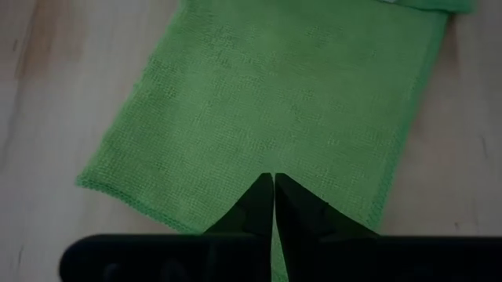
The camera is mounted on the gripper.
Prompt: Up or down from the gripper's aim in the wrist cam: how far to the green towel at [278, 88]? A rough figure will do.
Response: up: 34 mm

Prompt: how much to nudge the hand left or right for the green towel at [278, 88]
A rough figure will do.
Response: right: 4 mm

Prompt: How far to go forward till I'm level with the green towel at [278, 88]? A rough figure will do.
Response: approx. 55 mm

